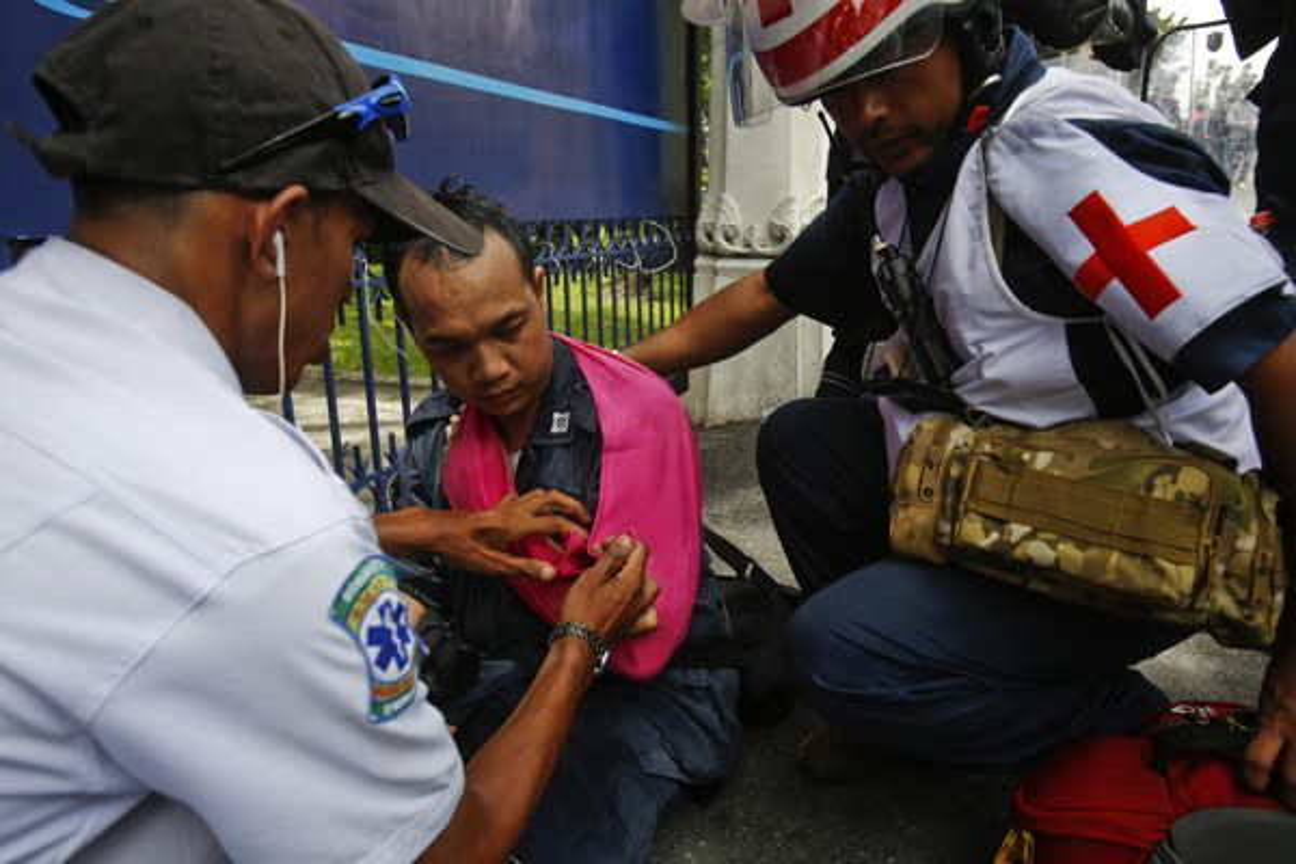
Question: How far is the concrete pillar from me, looking through this camera (inches)?
Answer: 113.4

Question: What is the length of the camouflage waist pouch at its widest or tallest, whichever is longer (inches)?
Answer: 13.8

Question: What's the span of the blue star of life patch along its longest direction (inches)?
Answer: 3.9

Question: Between the white vest at (x=1094, y=255) and the blue star of life patch, which is nearer the lens?
Answer: blue star of life patch

